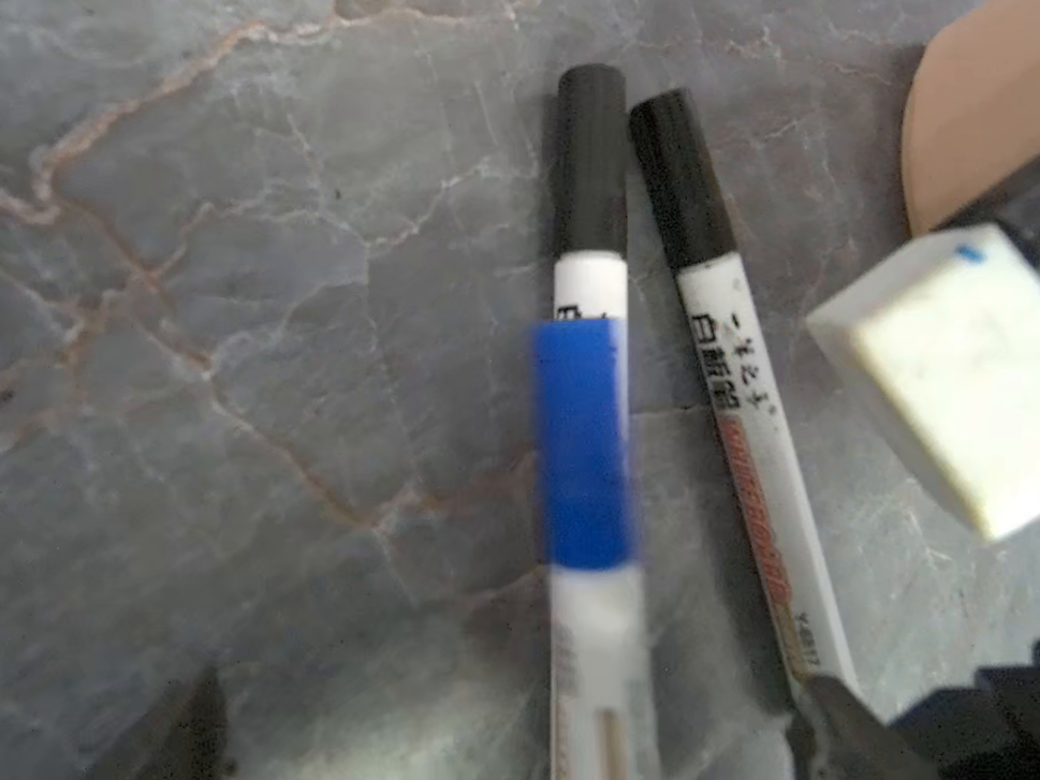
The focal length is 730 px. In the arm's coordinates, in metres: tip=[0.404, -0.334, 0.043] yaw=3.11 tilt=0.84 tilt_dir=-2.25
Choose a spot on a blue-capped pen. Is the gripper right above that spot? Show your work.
Blue-capped pen: pixel (582, 451)
Where the gripper would land: (390, 684)
Error right in the image ≈ 0.029 m
Error up in the image ≈ 0.034 m
Image right, in the arm's axes = (cos(yaw), sin(yaw)) = (cos(3.11), sin(3.11)) = (-1.000, 0.032)
Image up, in the arm's axes = (-sin(yaw), cos(yaw)) = (-0.032, -1.000)
Move = error right × image right + error up × image up = 0.029 × (-1.000, 0.032) + 0.034 × (-0.032, -1.000) = (-0.030, -0.033) m
New position = tip + move = (0.404, -0.334) + (-0.030, -0.033) = (0.374, -0.367) m
Length of the move = √((-0.030)² + (-0.033)²) = 0.045 m
Lined up (within 0.02 m)? 0.045 ≥ 0.02, so no
